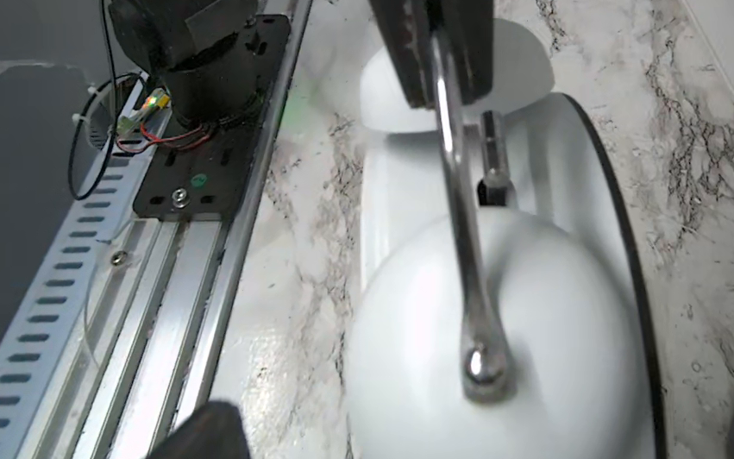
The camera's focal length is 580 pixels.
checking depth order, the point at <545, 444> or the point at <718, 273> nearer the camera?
The point at <545, 444>
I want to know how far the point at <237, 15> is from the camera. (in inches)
16.0 inches
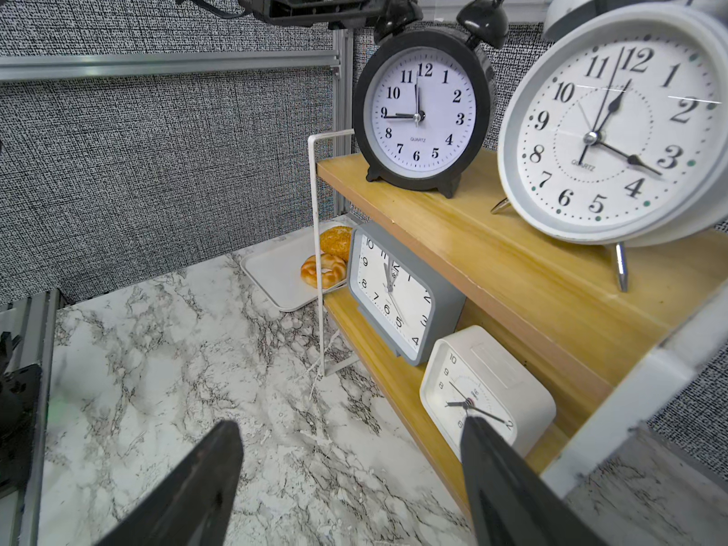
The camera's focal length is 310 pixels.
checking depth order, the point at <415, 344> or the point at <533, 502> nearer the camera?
The point at <533, 502>
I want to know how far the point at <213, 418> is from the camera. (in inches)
17.9 inches
